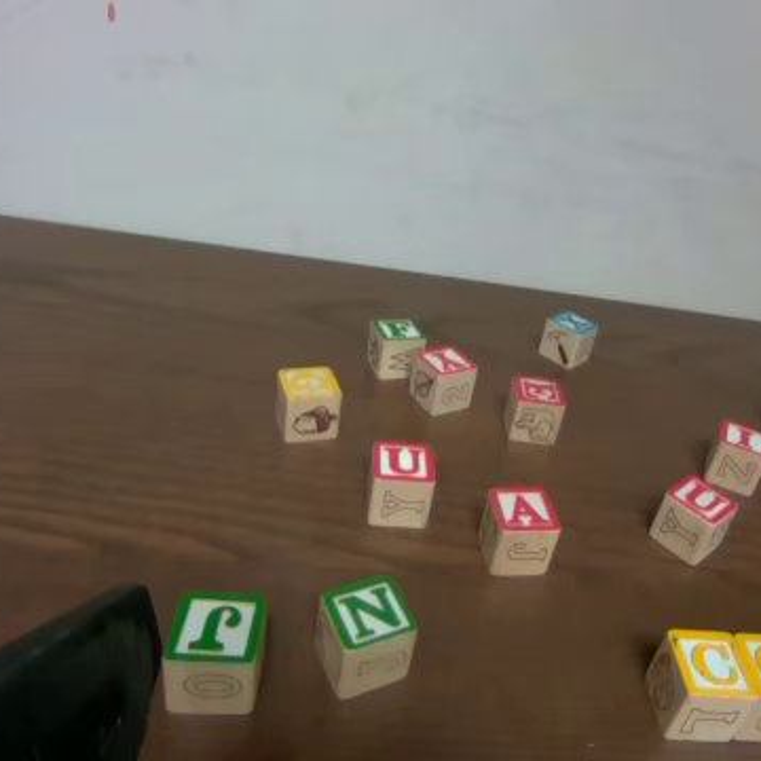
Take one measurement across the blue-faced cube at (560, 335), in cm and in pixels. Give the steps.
Real span ≈ 3.8 cm
Edges: (544, 327), (590, 350)
Span in the image = √((590 - 544)² + (350 - 327)²) = 51 px
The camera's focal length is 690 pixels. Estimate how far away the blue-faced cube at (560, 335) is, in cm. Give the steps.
Distance from the camera = focal length × real span / span in the image = 690 × 3.8 / 51 = 51.4 cm
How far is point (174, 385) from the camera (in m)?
0.406
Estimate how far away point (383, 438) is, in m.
0.403
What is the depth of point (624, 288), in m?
0.654
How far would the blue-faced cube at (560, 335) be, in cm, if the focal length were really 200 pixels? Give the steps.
Distance from the camera = focal length × real span / span in the image = 200 × 3.8 / 51 = 14.9 cm
